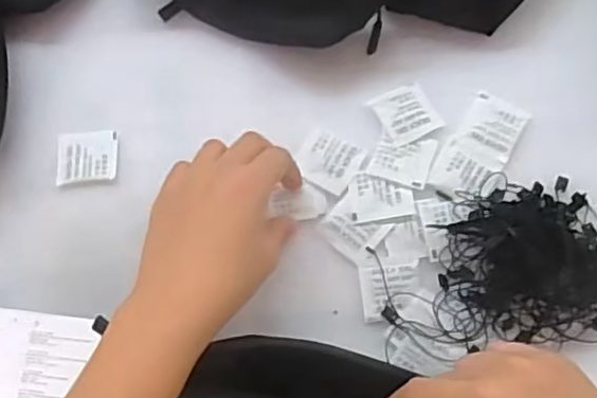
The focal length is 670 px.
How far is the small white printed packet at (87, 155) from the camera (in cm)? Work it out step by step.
Endpoints: (56, 158), (118, 158)
True span ≈ 4.2 cm
Span in the image = 118 − 56 = 62 px
Depth = focal length × true span ÷ span in the image = 670 × 4.2 ÷ 62 = 45.4 cm
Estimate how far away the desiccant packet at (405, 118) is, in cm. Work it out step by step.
Endpoints: (392, 89), (420, 140)
True span ≈ 4.0 cm
Span in the image = √((420 − 392)² + (140 − 89)²) = 58 px
Depth = focal length × true span ÷ span in the image = 670 × 4.0 ÷ 58 = 46.2 cm
